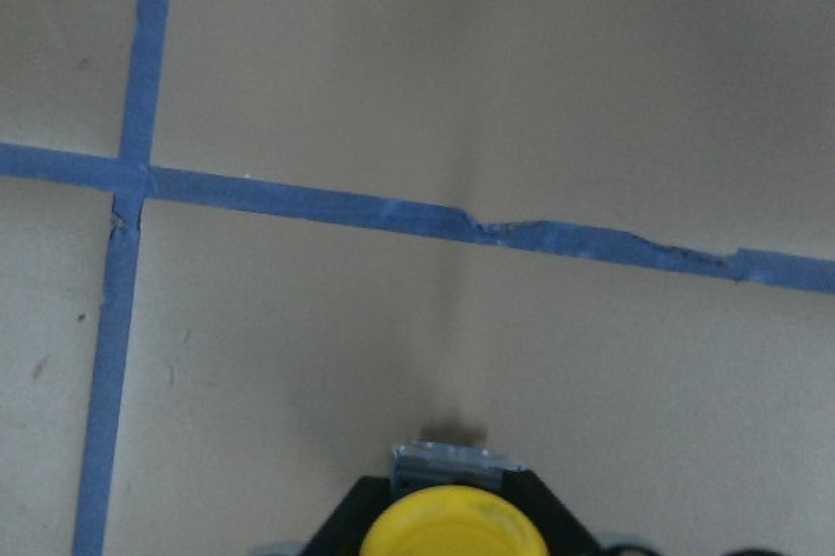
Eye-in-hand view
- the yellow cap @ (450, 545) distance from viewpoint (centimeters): 12
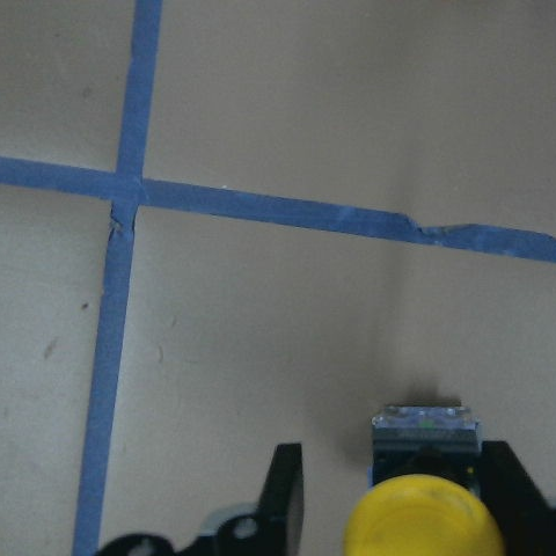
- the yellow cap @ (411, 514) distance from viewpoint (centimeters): 13
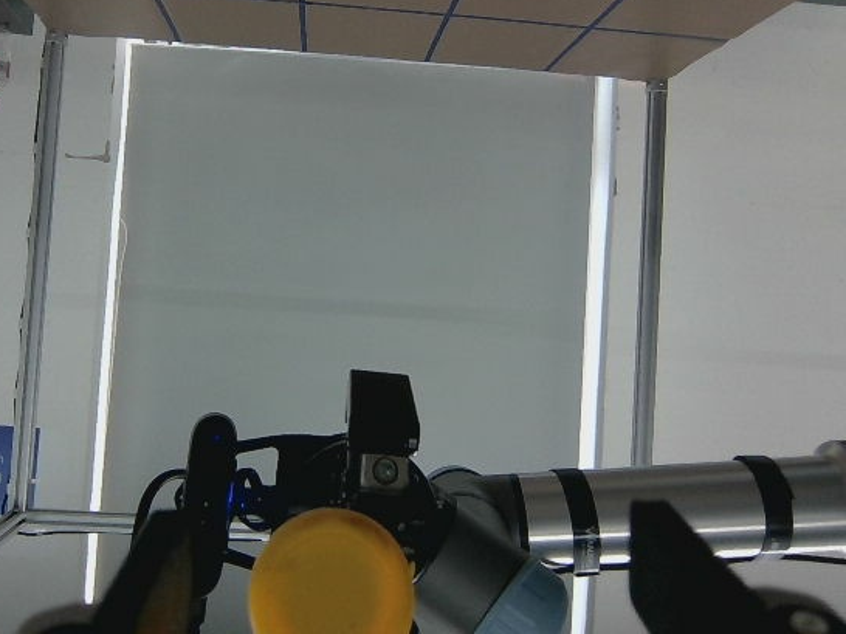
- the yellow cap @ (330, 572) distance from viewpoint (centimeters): 18
